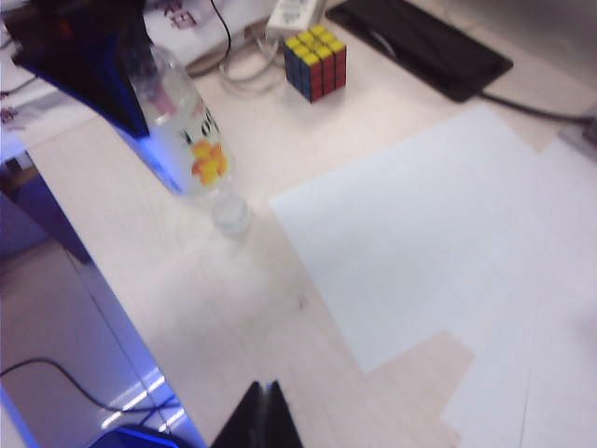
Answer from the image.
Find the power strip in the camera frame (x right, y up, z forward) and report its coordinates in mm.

-14, 281, 582

